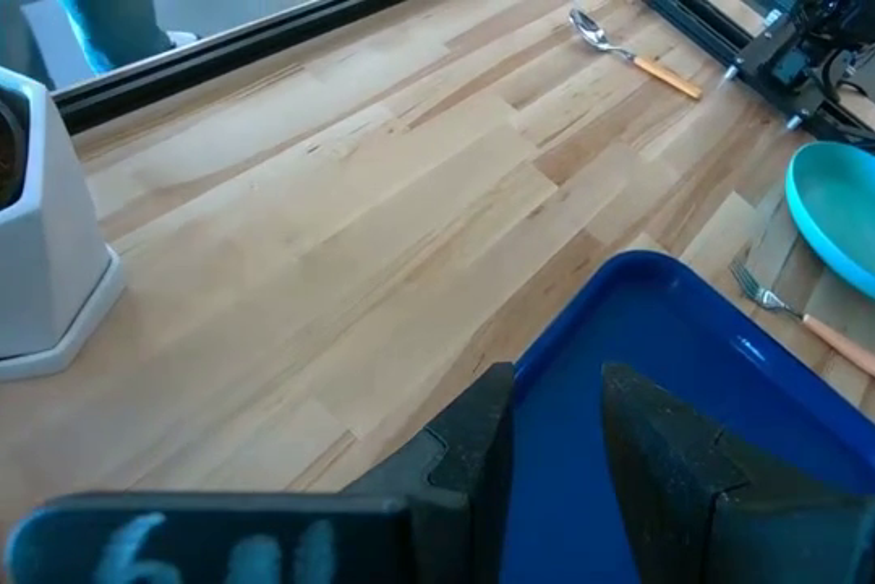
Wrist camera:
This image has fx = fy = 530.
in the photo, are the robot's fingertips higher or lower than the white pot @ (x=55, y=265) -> The robot's fingertips are lower in the photo.
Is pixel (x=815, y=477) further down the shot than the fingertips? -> Yes.
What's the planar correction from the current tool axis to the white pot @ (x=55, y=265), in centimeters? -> You'd move 25.3 centimeters left and 2.2 centimeters down.
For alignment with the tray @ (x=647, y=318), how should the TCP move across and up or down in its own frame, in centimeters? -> It's 10.8 centimeters right and 12.6 centimeters down in the gripper's frame.
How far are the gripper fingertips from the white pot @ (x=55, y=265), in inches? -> Looks like 11.9 inches.
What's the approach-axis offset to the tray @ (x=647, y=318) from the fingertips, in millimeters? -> 345 millimeters.
